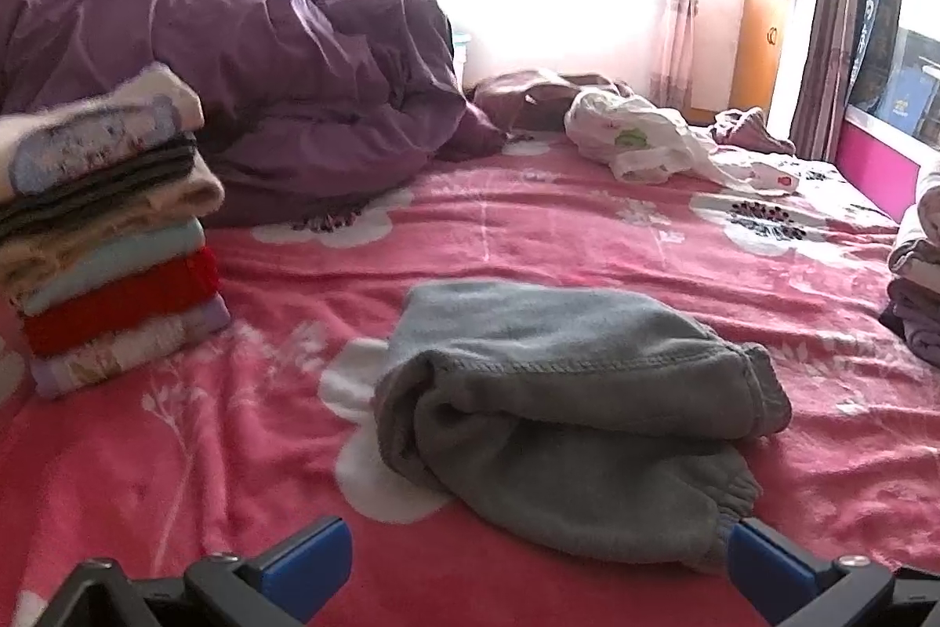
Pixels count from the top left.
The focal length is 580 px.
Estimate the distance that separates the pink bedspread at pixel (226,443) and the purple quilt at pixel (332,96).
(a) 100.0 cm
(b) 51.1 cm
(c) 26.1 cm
(b)
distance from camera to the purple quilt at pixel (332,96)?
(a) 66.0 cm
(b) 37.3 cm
(a)
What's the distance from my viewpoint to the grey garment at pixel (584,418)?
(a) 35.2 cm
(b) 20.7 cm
(a)
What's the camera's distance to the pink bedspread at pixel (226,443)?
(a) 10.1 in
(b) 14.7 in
(b)
